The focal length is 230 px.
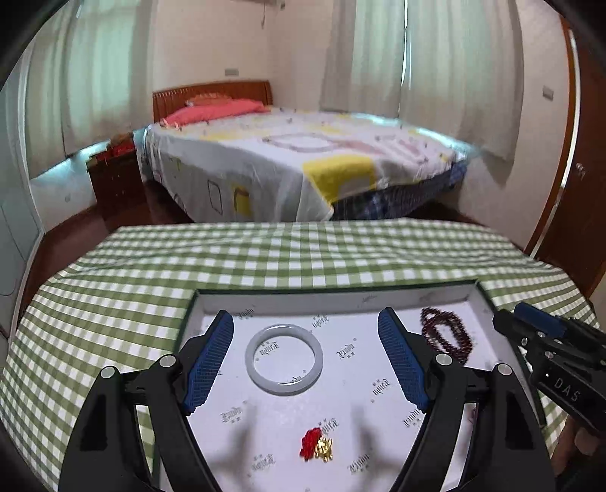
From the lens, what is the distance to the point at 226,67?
1771 millimetres

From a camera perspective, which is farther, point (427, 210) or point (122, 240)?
point (427, 210)

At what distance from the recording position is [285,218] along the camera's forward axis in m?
0.476

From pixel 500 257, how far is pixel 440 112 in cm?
130.7

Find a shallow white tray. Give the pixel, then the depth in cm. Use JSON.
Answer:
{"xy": [334, 296], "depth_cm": 22.5}

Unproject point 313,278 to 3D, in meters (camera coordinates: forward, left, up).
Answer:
(0.279, -0.008, -0.030)

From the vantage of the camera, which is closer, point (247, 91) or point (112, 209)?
point (112, 209)

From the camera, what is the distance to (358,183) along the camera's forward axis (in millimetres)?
509

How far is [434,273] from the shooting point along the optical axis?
279 mm

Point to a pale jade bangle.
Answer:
[283, 358]

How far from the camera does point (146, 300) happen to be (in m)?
0.234

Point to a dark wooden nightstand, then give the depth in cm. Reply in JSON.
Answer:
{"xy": [117, 181], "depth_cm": 132.2}

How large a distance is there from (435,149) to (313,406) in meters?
1.325

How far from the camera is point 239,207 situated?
613mm

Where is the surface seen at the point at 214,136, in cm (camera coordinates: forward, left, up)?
(73.0, 33.9, 43.1)

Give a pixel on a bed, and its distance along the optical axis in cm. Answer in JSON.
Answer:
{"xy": [295, 159], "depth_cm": 46.1}

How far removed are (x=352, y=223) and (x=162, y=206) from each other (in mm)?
1637

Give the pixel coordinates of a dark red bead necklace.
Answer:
(447, 334)

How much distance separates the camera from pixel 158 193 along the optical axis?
1703 mm

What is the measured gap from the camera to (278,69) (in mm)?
2007

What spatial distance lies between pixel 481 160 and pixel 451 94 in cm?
49.2

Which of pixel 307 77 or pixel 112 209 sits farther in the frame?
pixel 307 77
